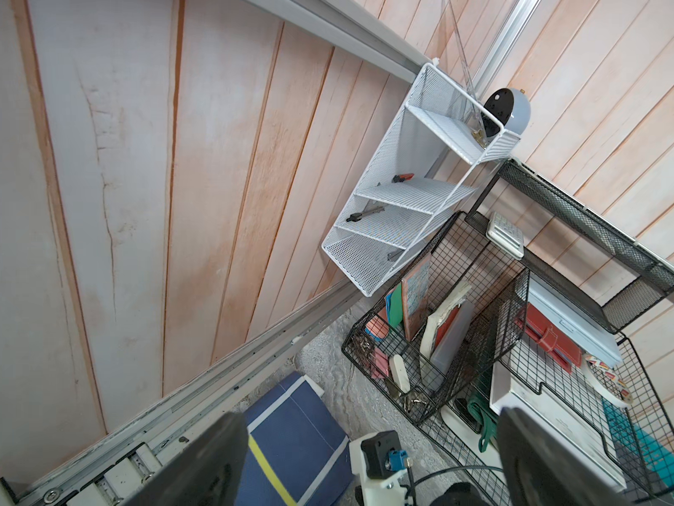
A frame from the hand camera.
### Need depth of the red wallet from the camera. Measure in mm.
431 millimeters

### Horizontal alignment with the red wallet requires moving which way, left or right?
right

